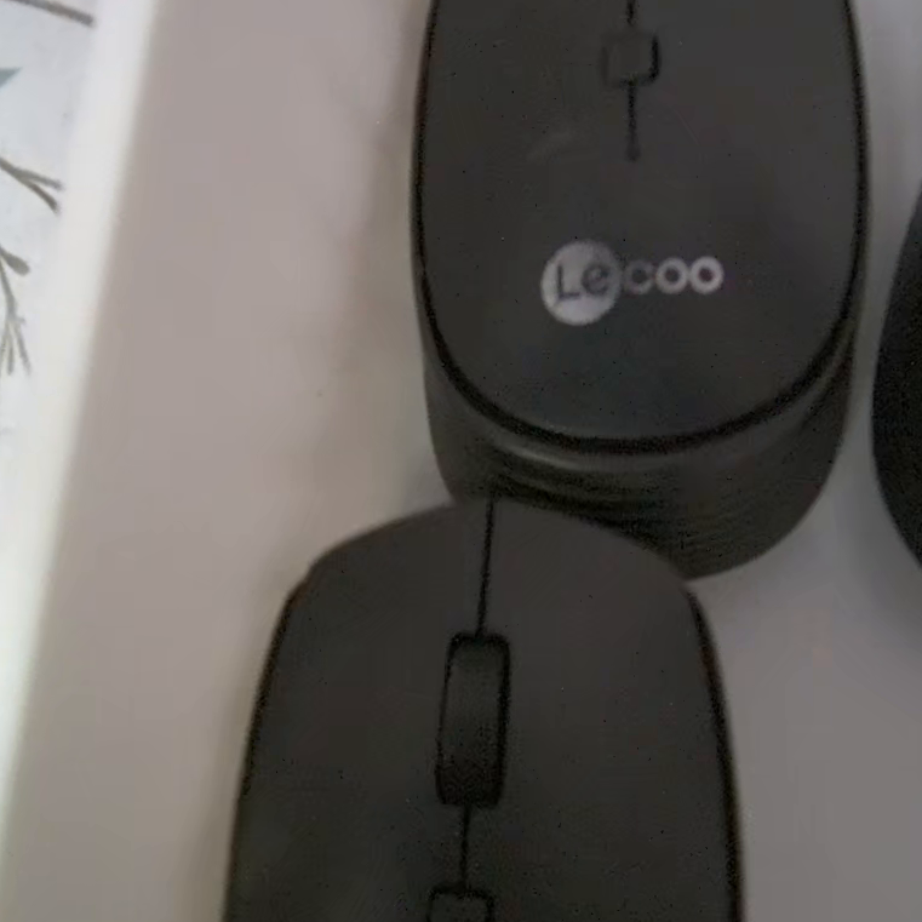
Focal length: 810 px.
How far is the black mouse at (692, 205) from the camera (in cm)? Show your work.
True span ≈ 5.6 cm
Edges: (412, 195), (865, 212)
Span in the image = sqrt((865 - 412)^2 + (212 - 195)^2) = 453 px
Depth = focal length * true span / span in the image = 810 * 5.6 / 453 = 10.0 cm
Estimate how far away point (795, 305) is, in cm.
9.8
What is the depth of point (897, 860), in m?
0.120
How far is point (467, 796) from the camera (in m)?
0.088
